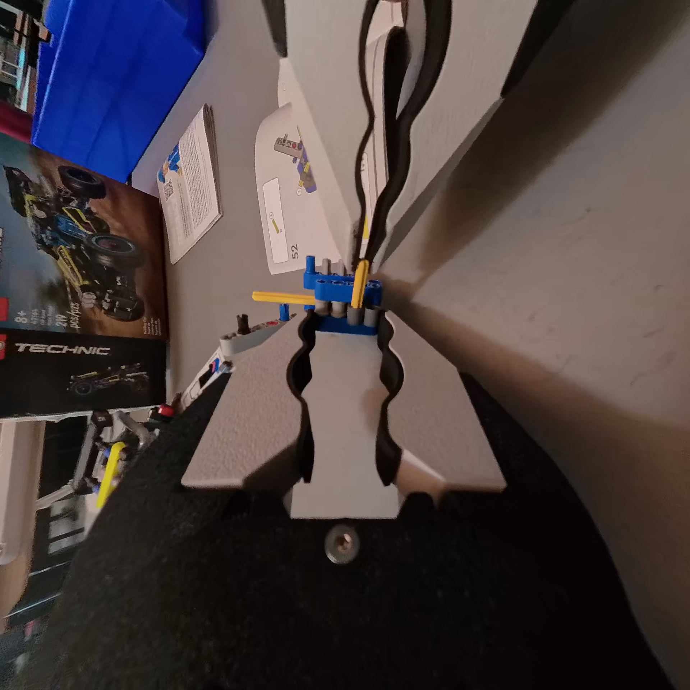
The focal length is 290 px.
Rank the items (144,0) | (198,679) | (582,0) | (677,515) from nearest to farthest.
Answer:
1. (198,679)
2. (677,515)
3. (582,0)
4. (144,0)

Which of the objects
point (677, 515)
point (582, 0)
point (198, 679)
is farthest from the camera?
point (582, 0)

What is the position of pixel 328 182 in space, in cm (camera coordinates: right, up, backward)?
(-0.5, 5.2, -9.3)

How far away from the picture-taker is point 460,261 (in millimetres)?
135

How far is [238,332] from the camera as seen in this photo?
136 mm

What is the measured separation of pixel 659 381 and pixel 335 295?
11.8 centimetres

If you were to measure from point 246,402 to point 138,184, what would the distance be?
1.673 feet

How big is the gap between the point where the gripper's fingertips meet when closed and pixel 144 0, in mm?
375

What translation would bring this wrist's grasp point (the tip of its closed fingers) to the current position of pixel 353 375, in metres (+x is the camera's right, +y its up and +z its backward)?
(0.005, -0.032, -0.015)

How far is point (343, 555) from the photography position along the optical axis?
2.07 inches

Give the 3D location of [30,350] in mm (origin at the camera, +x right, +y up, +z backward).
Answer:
(-253, -4, -233)

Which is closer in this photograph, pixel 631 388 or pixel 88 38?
pixel 631 388

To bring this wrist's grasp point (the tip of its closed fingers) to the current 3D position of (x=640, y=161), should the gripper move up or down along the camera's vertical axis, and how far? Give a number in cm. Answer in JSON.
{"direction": "up", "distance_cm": 4.9}

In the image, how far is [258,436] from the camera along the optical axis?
73 mm

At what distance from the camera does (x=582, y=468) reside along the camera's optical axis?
0.340 ft

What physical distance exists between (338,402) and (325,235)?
0.104 meters

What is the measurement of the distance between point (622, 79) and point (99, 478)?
1.257 ft

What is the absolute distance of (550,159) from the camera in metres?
0.117

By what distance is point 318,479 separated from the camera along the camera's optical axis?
177mm

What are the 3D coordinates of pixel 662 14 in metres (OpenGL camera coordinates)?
(0.109, 0.114, -0.100)

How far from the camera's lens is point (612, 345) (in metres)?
0.101

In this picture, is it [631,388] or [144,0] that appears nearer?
[631,388]

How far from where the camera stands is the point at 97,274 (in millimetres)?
284

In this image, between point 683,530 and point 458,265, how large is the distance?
0.117 m

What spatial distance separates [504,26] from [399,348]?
0.089 meters

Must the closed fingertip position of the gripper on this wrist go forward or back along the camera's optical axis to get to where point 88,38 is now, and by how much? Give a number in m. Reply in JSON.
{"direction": "forward", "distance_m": 0.132}

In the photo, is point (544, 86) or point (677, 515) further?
point (544, 86)
